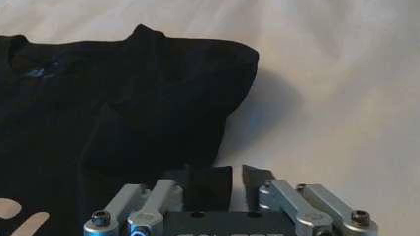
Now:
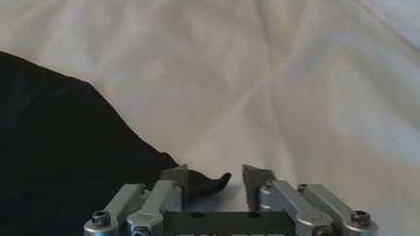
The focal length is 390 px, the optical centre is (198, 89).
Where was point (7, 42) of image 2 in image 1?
[216, 35]
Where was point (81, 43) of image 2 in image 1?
[307, 34]
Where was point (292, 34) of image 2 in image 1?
out of view
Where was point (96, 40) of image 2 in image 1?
[325, 30]
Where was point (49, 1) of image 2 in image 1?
out of view
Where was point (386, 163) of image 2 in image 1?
out of view
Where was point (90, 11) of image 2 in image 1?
out of view
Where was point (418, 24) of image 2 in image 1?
out of view
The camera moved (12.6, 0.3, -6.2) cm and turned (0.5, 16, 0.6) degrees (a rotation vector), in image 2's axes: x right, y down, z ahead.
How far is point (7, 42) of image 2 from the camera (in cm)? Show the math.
Match in image 1: (216, 35)
Lens distortion: small
With the camera's turn undone = (216, 35) rotated by (-0.5, -16, -0.6) degrees = (105, 37)
Parallax in x = 105 - 7 = 98 px
Pixels from centre = 105 - 198 = -93 px
Depth = (focal length × move right - pixels from centre × move ahead) / parallax = (390 × 12.6 - (-93) × (-6.2)) / 98 = (4914 - 576.6) / 98 = 4337.4 / 98 = 44.3 cm
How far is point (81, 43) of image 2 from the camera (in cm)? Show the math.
Match in image 1: (307, 34)
Lens distortion: small
With the camera's turn undone = (307, 34) rotated by (-0.5, -16, -0.6) degrees = (195, 39)
Parallax in x = 195 - 81 = 114 px
Pixels from centre = 195 - 198 = -3 px
Depth = (focal length × move right - pixels from centre × move ahead) / parallax = (390 × 12.6 - (-3) × (-6.2)) / 114 = (4914 - 18.6) / 114 = 4895.4 / 114 = 42.9 cm
